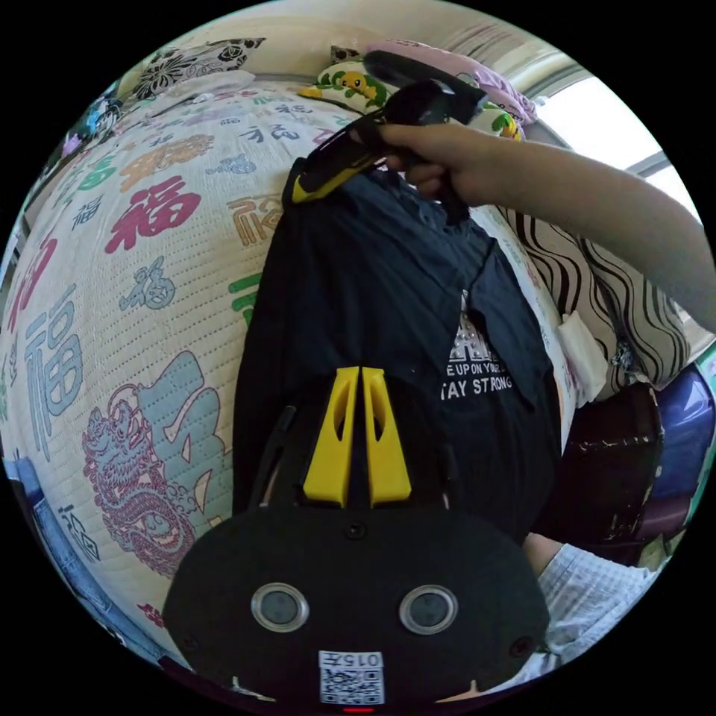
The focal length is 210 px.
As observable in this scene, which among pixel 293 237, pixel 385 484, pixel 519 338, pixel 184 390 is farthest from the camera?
pixel 519 338

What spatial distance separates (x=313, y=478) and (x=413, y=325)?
15.2 centimetres

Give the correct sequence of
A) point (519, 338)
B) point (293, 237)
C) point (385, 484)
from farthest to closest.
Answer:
point (519, 338)
point (293, 237)
point (385, 484)

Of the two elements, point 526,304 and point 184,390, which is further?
point 526,304

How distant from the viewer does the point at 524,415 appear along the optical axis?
0.238 m

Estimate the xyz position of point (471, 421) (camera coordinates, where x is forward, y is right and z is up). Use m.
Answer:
(0.190, 0.113, -0.056)

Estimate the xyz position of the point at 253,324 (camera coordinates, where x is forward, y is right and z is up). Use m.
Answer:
(0.134, -0.075, 0.029)

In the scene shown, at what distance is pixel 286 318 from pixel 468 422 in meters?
0.190

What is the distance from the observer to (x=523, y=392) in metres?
0.246

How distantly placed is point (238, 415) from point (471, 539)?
0.132m

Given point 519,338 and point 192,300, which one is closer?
point 192,300

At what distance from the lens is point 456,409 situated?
7.28 inches

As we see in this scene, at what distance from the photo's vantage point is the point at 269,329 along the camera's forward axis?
0.140 metres

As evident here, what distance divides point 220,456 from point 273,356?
0.076 meters

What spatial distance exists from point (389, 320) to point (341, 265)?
0.208ft

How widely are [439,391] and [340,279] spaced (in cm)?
13.0

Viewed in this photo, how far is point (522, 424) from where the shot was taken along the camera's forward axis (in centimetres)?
23.0

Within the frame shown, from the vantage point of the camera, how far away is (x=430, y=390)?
0.177 metres

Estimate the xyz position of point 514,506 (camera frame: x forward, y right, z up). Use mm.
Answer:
(194, 207, -188)

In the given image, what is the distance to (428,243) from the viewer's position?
9.00 inches

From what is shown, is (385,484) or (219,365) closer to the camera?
(385,484)

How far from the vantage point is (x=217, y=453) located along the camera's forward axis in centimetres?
10.8

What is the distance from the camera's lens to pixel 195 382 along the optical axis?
11.1 cm
